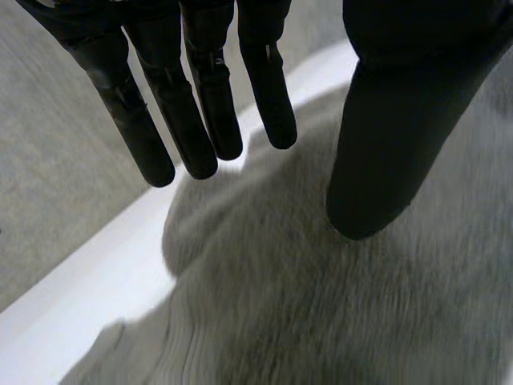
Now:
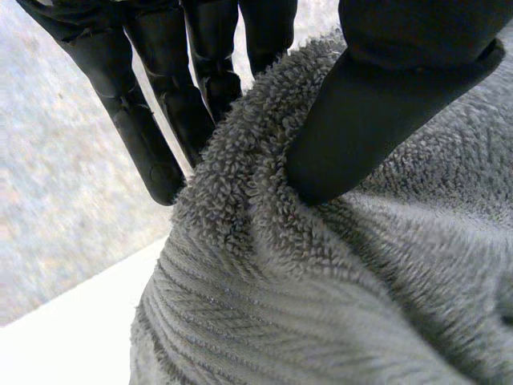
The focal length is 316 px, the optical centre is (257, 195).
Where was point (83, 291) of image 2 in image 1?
[22, 303]
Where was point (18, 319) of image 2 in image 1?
out of view
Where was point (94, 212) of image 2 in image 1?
[11, 215]
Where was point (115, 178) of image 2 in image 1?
[27, 172]
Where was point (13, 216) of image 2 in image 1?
out of view
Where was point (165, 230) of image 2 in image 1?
[103, 217]
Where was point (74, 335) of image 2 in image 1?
[14, 351]
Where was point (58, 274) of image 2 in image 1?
out of view
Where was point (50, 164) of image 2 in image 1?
out of view
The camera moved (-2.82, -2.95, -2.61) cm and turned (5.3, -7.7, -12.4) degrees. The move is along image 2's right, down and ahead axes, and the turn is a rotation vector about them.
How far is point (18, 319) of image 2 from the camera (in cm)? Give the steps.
In image 1: out of view, so can't triangulate
Estimated depth: about 53.5 cm
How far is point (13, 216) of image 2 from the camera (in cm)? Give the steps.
In image 1: out of view, so can't triangulate
Estimated depth: about 52.1 cm
